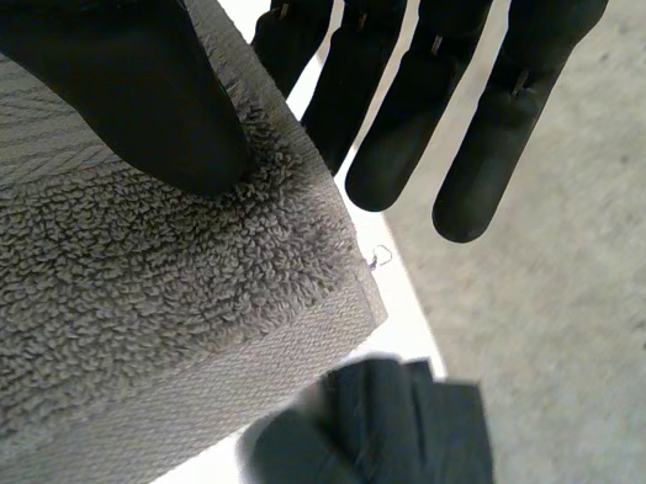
Is it the case that pixel (634, 33) is closer to the camera than pixel (540, 278)? (Y/N)
Y.
Checking: how far is pixel (645, 475) from my camera right now in centimeters?
53.4cm.
Pixel (573, 235) — depth in centimeters?
50.5cm.
distance from pixel (603, 404) to pixel (634, 33) in centimeters?
37.8cm.
distance from camera to pixel (629, 338) in centimeters?
50.7cm.
